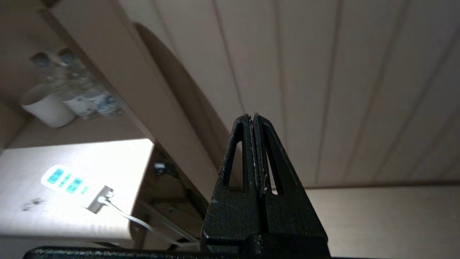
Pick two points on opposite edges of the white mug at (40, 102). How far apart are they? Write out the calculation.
True span ≈ 13.8 cm
Edges: (28, 91), (63, 125)
Apparent span = √((63 − 28)² + (125 − 91)²) = 49 px
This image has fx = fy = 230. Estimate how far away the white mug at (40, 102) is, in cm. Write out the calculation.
Distance = focal length × true span / apparent span = 230 × 13.8 / 49 = 64.8 cm
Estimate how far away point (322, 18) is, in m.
0.463
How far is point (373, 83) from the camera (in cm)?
57.4
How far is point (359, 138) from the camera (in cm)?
74.4
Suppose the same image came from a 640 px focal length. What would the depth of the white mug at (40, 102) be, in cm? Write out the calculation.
Distance = focal length × true span / apparent span = 640 × 13.8 / 49 = 180.2 cm
